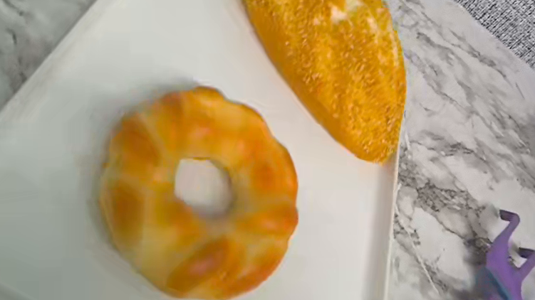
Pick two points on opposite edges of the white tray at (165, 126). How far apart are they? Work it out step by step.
True span ~ 22.6 cm
Edge pixels: (33, 74), (392, 217)
Apparent span = sqrt((392 - 33)**2 + (217 - 74)**2) = 386 px
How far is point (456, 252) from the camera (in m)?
0.369
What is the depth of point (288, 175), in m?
0.266
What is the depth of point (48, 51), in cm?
24.4
